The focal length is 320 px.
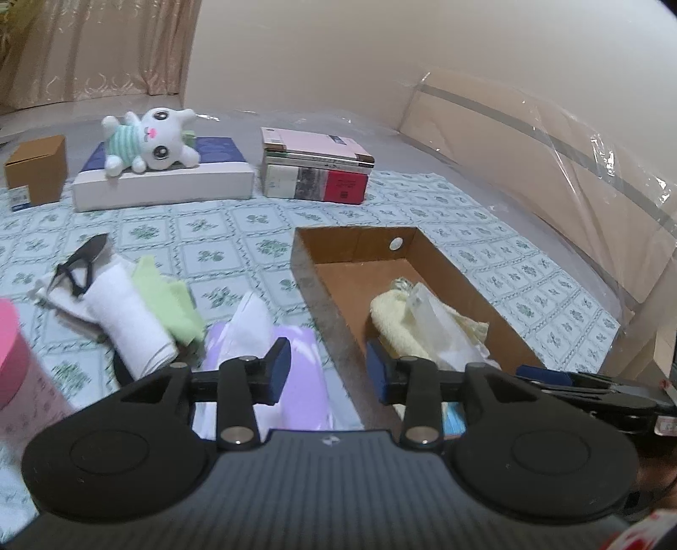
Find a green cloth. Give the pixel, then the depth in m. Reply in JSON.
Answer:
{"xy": [169, 300], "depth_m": 0.281}

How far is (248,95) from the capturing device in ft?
4.111

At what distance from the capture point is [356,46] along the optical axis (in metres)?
1.303

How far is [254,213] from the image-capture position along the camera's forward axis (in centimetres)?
55.2

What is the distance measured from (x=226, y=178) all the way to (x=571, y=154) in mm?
1253

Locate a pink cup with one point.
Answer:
(16,360)

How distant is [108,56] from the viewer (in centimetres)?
124.3

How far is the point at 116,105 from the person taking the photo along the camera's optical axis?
1.218 meters

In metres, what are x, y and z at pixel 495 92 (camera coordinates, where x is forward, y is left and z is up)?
(1.194, -0.788, 0.839)

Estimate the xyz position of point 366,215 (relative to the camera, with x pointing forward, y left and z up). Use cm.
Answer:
(64.8, -7.5, 10.9)

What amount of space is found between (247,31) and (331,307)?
1.335 meters

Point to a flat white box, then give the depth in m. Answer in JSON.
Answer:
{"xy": [169, 186], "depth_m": 0.503}

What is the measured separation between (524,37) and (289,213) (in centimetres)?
148.6

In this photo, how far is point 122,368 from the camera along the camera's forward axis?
0.248 metres

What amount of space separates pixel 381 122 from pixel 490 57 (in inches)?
29.14

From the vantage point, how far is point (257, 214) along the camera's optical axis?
55.1cm

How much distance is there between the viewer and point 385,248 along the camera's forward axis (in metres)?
0.507

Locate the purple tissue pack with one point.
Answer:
(295, 380)

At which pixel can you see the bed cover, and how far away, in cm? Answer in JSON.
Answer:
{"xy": [237, 236], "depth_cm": 48.5}

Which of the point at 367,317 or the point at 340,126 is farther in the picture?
the point at 340,126

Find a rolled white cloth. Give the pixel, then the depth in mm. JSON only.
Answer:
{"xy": [126, 321], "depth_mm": 242}

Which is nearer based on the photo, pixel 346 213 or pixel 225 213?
pixel 225 213

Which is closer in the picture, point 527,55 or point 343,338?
point 343,338
